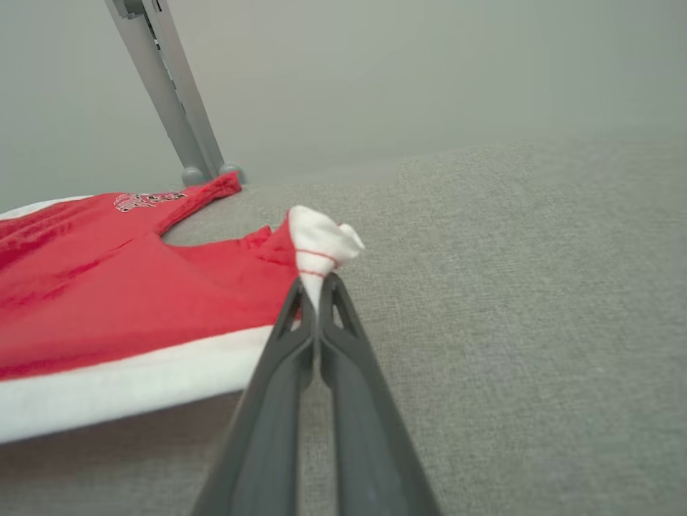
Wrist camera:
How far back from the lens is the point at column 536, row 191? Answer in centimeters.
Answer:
The point at column 536, row 191 sits about 25.6 centimeters away.
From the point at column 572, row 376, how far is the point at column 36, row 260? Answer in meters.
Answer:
0.329 meters
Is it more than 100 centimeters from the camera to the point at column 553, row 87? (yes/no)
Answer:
no
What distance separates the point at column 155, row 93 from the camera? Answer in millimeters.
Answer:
Depth: 499 millimeters.
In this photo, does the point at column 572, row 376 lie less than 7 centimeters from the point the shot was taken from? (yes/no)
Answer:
no
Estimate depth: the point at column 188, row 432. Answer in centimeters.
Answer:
Somewhere near 14.6 centimeters.
